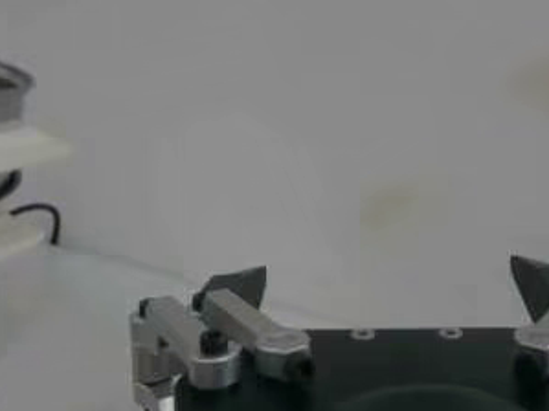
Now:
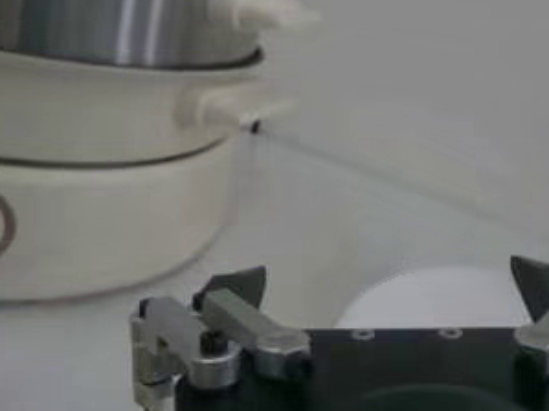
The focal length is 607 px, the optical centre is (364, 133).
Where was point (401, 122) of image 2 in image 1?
[214, 227]
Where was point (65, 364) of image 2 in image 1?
out of view
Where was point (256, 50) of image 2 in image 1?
[6, 180]
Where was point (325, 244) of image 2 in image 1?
[112, 372]
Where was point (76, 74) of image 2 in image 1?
out of view
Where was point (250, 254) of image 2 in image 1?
[18, 395]
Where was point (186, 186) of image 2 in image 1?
out of view
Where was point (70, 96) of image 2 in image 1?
out of view
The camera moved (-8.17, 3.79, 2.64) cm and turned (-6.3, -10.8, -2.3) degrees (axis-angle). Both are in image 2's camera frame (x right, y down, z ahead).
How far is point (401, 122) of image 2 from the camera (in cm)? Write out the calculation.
In image 1: (214, 227)
Lens distortion: small
Corrected for the turn = (214, 227) rotated by (6.3, 10.8, 2.3) degrees = (330, 154)
Disparity in x = 330 - 401 = -71 px
Pixels from centre = 330 - 364 = -34 px
Depth = (focal length · move right - pixels from centre · move ahead) / disparity = (607 · (-8.17) - (-34) · 2.64) / (-71) = (-4959.19 - (-89.76)) / (-71) = -4869.43 / (-71) = 68.6 cm
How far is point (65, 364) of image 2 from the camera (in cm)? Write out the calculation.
In image 1: out of view, so can't triangulate
Estimated depth ≈ 31.3 cm
